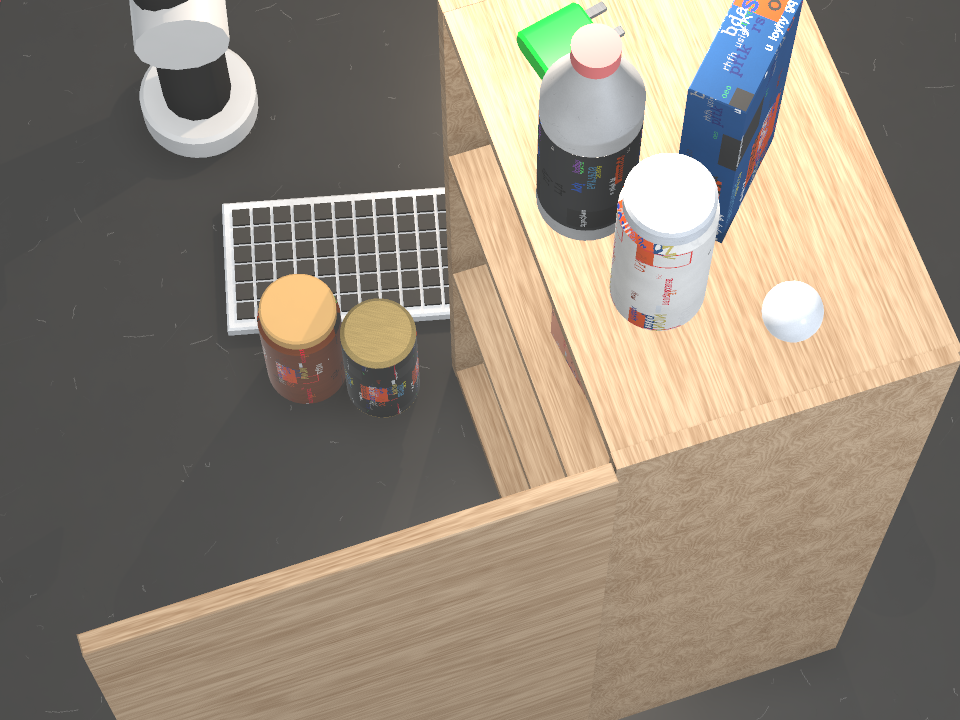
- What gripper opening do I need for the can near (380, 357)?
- About 6 centimetres across.
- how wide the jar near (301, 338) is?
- Roughly 7 centimetres.
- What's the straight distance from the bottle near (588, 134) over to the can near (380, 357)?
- Approximately 68 centimetres.
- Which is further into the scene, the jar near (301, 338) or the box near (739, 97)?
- It would be the jar.
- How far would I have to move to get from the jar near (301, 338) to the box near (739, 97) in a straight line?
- Roughly 75 centimetres.
